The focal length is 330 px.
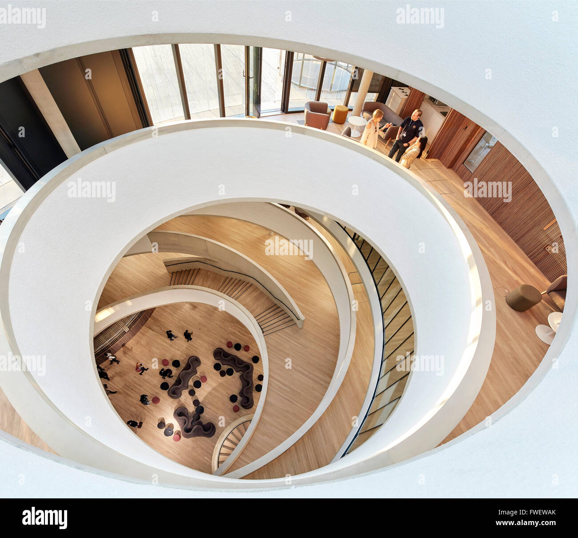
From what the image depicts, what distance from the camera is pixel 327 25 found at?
15.3 feet

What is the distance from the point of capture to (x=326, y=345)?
34.6ft

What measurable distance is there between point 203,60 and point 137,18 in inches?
181

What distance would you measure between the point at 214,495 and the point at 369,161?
6031mm

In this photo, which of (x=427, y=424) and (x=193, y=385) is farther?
(x=193, y=385)

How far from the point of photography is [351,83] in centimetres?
1173

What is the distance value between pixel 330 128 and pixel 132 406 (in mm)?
12230

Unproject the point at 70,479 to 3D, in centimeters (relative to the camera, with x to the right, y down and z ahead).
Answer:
(-114, 109, 174)

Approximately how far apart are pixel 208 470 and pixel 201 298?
631 cm

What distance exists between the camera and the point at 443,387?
4316 mm

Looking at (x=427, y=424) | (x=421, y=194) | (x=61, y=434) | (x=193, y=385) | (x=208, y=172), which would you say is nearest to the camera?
(x=61, y=434)

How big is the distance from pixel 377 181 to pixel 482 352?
369cm

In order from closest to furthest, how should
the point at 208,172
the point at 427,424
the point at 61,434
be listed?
the point at 61,434 < the point at 427,424 < the point at 208,172

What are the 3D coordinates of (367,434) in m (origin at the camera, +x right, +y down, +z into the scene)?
(1.46, 3.07, 6.22)

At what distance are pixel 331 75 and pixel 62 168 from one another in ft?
30.7

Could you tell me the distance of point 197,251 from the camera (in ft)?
38.3

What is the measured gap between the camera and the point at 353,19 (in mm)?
4531

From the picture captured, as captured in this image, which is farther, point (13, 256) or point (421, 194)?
point (421, 194)

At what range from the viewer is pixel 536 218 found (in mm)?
6457

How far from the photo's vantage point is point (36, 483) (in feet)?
5.54

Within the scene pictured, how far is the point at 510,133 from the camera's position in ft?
13.1

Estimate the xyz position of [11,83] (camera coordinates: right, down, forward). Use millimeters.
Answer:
(-4668, -3106, 5617)
